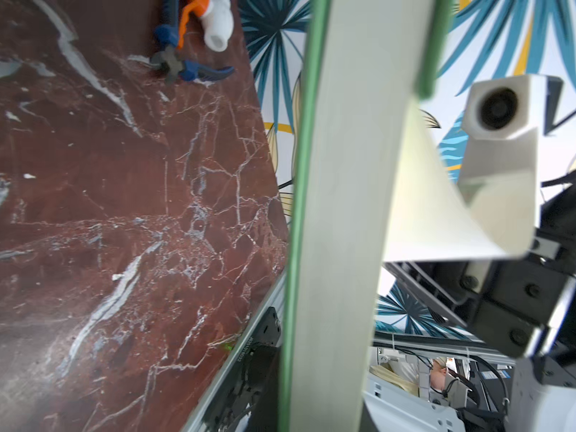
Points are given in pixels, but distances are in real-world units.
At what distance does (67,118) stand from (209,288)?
234 mm

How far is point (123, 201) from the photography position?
258 millimetres

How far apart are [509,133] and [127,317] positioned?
342mm

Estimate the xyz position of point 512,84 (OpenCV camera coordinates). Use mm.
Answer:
(122, -67, 121)

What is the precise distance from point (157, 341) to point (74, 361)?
0.247ft

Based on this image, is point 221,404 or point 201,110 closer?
point 221,404

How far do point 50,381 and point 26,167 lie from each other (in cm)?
15.4

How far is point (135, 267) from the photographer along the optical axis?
0.265 metres

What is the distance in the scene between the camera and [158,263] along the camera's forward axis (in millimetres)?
289

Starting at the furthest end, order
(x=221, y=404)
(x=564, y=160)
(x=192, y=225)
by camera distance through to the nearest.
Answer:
(x=564, y=160) → (x=192, y=225) → (x=221, y=404)

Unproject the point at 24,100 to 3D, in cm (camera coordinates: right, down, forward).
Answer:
(-19.5, -8.1, 19.8)

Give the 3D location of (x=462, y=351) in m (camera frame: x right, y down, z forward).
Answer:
(0.444, 0.323, 0.578)

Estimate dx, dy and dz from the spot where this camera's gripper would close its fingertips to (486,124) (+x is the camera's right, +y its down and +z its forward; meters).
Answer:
(0.110, -0.101, 0.039)

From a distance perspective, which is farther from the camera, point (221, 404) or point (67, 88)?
point (67, 88)

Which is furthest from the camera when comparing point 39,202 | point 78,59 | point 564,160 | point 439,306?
point 564,160

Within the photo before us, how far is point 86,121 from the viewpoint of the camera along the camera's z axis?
232 millimetres

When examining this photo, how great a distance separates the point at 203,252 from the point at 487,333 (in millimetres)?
319

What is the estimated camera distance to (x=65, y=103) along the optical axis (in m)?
0.220

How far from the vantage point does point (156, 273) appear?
28.6cm

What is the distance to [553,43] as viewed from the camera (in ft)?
1.110

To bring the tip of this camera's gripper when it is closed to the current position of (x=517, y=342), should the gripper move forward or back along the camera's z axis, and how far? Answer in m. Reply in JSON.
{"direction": "forward", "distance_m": 0.020}

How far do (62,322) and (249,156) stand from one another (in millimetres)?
327

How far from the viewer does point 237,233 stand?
1.375 feet

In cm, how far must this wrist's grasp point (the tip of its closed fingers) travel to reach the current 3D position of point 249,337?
37.3

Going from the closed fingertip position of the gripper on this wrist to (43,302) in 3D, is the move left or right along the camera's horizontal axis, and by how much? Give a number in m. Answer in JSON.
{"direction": "left", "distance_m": 0.195}

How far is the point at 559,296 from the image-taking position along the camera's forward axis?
110 millimetres

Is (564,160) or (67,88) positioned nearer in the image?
(67,88)
